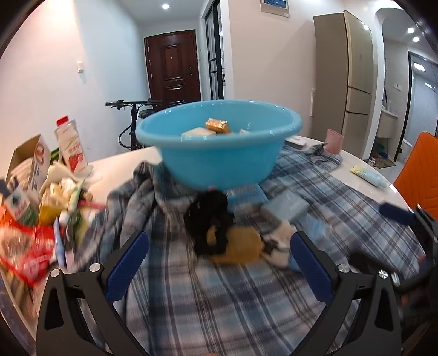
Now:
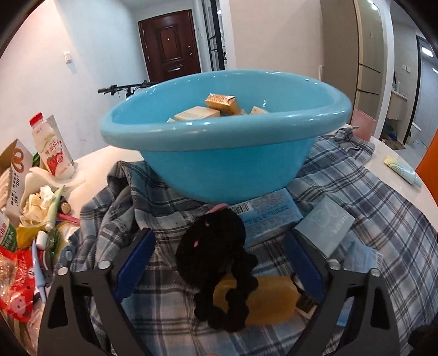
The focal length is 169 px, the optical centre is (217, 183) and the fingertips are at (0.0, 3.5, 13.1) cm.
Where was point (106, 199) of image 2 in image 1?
[130, 187]
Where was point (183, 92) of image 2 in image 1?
[190, 115]
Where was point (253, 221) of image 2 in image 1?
[234, 201]
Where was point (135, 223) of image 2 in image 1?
[155, 201]
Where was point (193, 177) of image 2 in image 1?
[195, 172]
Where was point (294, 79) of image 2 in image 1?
[269, 106]
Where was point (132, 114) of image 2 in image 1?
[153, 127]
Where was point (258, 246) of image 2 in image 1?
[237, 218]
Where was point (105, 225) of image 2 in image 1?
[133, 201]
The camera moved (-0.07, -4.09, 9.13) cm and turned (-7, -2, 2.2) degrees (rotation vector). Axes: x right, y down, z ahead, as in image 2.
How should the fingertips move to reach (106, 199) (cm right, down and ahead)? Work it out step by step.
Same point in image 1: (130, 187)
Lens distortion: too large to triangulate
Estimated depth ~ 18.5 cm
Right of the camera ~ -14.7 cm
Down from the camera ~ 2.1 cm
Offset = (right, down, depth) - fingertips = (-14.7, 2.1, 18.5) - (0.0, 3.5, 13.1) = (-14.7, -1.4, 5.4) cm
If I closed now, would that point be between the fingertips? no
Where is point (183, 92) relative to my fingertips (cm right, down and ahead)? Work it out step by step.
Same point in image 1: (190, 115)
Lens distortion: too large to triangulate
Estimated depth ~ 28.1 cm
Right of the camera ~ -6.5 cm
Down from the camera ~ -17.1 cm
Offset = (right, down, depth) - fingertips = (-6.5, -17.1, 28.1) - (0.0, 3.5, 13.1) = (-6.5, -20.6, 15.0) cm
If I closed now, would that point be between the fingertips? no
